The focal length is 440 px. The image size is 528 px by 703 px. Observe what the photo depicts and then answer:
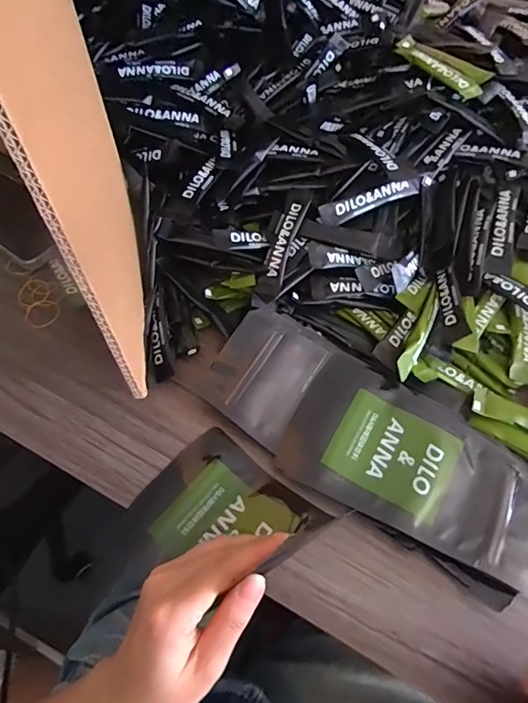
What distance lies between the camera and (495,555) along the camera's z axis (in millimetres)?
322

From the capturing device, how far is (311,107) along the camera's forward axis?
0.511 meters

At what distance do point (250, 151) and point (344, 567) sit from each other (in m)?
0.396

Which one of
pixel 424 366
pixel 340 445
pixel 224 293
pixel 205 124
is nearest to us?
pixel 340 445

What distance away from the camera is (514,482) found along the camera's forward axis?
0.353m

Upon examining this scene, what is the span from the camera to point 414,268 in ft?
1.414

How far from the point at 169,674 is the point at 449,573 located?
0.691 ft

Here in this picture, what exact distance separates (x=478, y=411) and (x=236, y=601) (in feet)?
0.868

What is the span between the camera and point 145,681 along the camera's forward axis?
236 mm

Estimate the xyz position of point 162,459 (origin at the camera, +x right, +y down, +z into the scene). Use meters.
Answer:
(-0.087, 0.093, 0.378)

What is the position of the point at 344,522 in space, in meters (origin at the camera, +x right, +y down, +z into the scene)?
(0.063, 0.134, 0.344)

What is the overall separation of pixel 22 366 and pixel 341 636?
0.362 meters

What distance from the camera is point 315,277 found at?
42.9cm

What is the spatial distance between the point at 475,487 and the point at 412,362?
0.369 ft

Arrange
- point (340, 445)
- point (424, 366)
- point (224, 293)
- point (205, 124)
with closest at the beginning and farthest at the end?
point (340, 445)
point (424, 366)
point (224, 293)
point (205, 124)

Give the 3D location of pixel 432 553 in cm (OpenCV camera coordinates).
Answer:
(12.7, 15.3, 33.3)

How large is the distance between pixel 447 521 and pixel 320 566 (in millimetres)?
102

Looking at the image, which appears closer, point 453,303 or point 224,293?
point 453,303

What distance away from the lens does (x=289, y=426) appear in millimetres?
383

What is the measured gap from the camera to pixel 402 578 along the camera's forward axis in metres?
0.328

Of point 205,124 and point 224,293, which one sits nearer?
point 224,293

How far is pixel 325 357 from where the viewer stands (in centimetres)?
41.2

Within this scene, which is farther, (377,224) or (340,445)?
(377,224)
